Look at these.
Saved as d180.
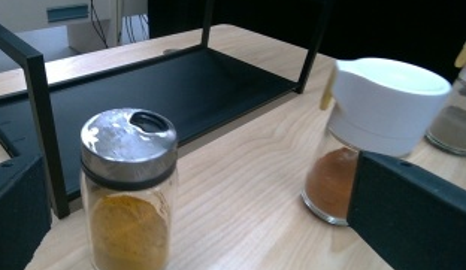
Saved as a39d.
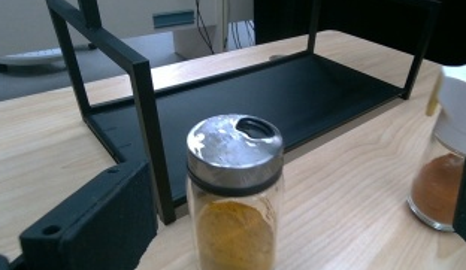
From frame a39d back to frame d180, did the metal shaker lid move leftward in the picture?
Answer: yes
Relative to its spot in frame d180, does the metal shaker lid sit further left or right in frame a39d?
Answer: right
